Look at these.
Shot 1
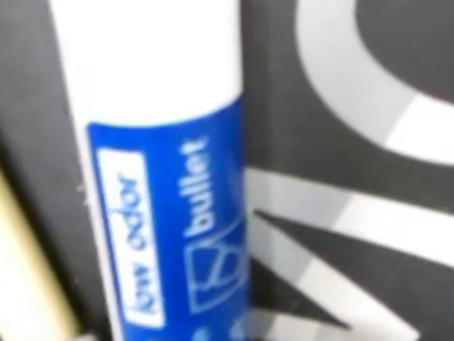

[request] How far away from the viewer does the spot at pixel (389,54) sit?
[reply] 6.5 cm.
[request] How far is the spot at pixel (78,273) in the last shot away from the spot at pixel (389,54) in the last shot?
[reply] 5.6 cm.
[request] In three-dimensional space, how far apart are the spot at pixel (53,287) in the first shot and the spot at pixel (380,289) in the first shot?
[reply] 4.6 cm.
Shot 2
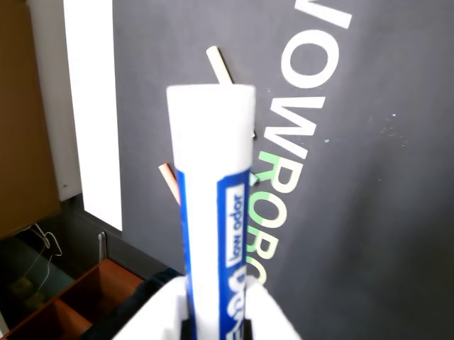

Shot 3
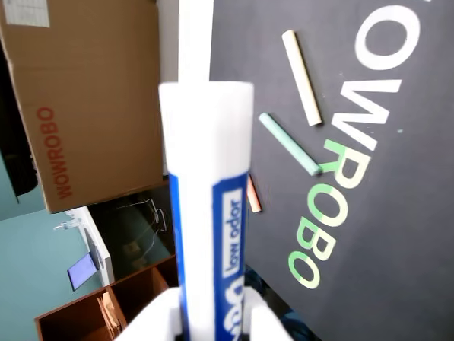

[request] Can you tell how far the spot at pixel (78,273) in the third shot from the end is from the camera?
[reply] 8.9 cm.
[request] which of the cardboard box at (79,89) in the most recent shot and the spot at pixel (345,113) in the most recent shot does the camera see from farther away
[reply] The cardboard box at (79,89) in the most recent shot.
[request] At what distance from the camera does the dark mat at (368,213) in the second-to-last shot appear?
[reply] 19.6 cm.
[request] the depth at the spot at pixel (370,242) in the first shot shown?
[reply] 7.9 cm.
